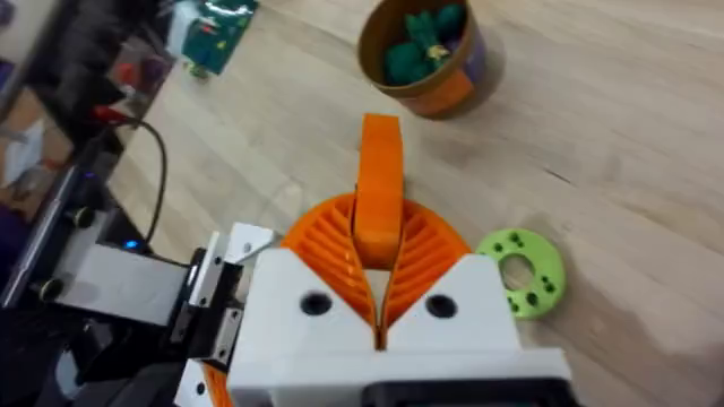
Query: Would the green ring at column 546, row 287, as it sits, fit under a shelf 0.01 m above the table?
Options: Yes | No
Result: No
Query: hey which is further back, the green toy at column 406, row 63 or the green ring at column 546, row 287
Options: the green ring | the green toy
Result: the green toy
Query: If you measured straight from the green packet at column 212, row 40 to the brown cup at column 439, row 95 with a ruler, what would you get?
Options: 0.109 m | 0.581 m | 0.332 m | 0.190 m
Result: 0.581 m
